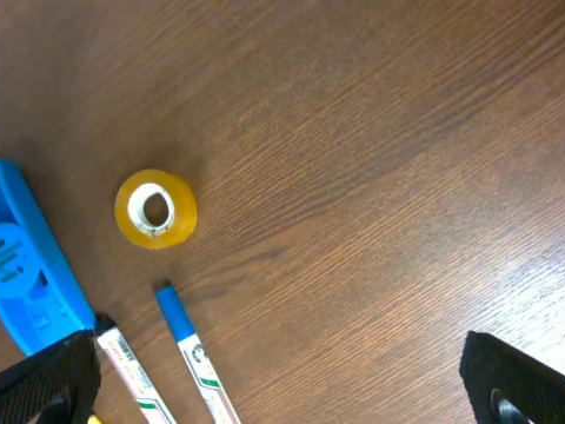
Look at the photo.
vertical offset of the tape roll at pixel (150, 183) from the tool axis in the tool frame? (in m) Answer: Down 0.022 m
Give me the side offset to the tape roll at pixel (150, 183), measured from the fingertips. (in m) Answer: Left 0.095 m
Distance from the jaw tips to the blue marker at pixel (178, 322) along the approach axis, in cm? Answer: Around 14.0 cm
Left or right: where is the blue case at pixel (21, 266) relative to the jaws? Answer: Left
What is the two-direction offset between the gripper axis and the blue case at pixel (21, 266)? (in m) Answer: Left 0.188 m, then down 0.078 m
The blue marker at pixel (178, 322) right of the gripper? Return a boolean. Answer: False
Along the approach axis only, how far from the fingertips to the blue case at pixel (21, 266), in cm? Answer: Around 15.6 cm
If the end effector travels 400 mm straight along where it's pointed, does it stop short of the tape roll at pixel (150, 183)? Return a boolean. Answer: False
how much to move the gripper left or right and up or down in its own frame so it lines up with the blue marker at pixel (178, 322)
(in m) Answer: Left 0.075 m, then down 0.112 m
